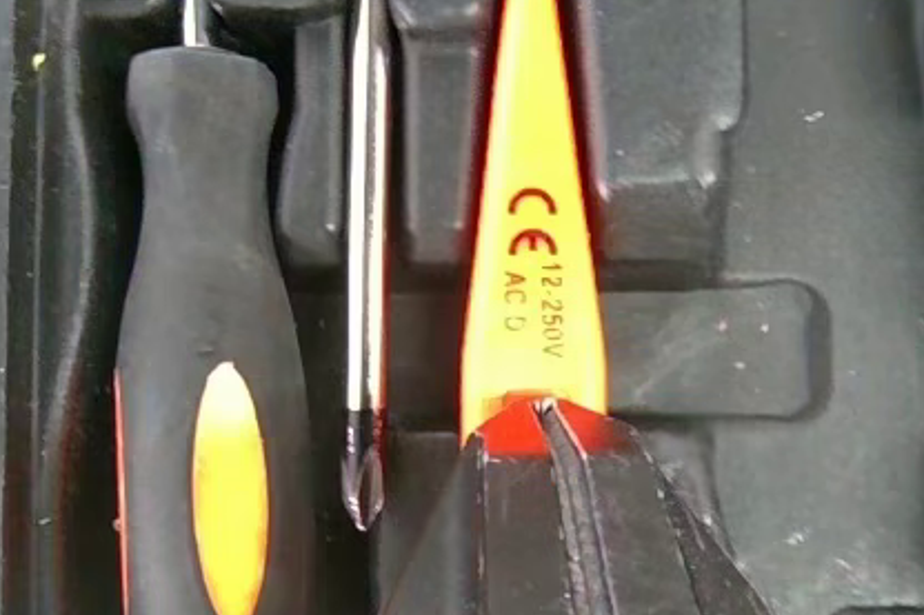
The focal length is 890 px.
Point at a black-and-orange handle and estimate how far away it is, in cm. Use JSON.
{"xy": [212, 396], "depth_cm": 10.0}
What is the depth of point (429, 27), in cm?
10.4
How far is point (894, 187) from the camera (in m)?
0.117
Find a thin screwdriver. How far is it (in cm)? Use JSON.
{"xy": [531, 345], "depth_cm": 10.2}
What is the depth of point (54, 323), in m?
0.104
